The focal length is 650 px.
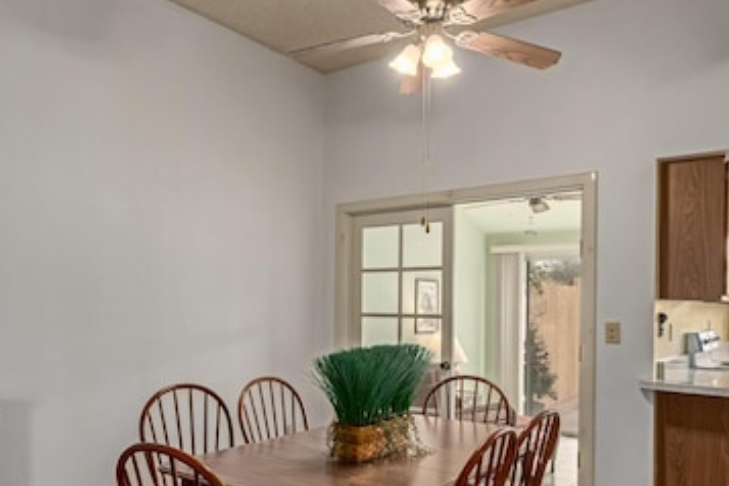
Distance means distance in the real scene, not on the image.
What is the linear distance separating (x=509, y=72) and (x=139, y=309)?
2.64 m

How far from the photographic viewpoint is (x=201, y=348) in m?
3.88

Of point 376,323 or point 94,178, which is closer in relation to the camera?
point 94,178

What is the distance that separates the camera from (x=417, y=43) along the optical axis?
101 inches

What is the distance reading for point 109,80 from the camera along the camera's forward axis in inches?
137

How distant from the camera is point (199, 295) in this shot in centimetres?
389

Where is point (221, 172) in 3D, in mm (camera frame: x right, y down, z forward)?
(-922, -440, 4125)

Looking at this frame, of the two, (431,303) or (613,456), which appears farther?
(431,303)

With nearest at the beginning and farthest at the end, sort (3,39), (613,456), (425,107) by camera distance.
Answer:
(3,39) < (613,456) < (425,107)

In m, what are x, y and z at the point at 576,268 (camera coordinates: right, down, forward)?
(2.18, 0.29, 6.89)

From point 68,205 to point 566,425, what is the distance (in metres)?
5.28

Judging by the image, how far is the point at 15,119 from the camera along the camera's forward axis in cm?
304

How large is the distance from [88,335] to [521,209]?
166 inches

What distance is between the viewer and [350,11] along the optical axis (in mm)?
3950

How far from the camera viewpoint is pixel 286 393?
4.36 metres

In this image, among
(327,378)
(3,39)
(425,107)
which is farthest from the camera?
(425,107)

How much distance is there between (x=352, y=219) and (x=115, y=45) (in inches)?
82.0

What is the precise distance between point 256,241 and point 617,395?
7.90 ft

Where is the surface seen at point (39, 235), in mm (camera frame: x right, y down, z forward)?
(-1605, -33, 3089)

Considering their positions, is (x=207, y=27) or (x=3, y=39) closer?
(x=3, y=39)

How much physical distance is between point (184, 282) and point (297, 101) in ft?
5.56

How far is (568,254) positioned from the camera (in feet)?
22.3

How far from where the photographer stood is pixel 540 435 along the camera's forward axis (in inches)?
84.9
